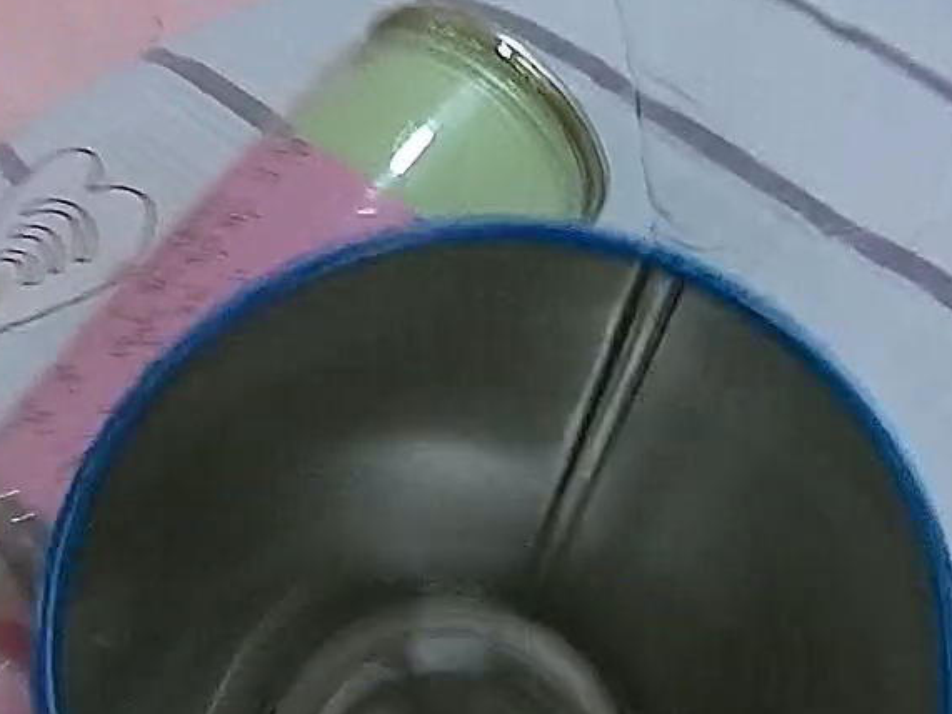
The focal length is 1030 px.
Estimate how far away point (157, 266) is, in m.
0.183
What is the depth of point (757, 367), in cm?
9.5
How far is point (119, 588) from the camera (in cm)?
8.8
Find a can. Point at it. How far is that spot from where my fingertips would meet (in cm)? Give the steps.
Where the fingertips would meet: at (470, 666), depth ≈ 12.9 cm
Can: at (432, 109), depth ≈ 19.5 cm
Ahead = object depth - fingertip depth = 19.5 - 12.9 = 6.6 cm
Right of the fingertips ≈ -0.7 cm
Down from the fingertips ≈ -8.9 cm
Distance = √(ahead² + right² + down²) = √(6.6² + (-0.7)² + (-8.9)²) = 11.1 cm
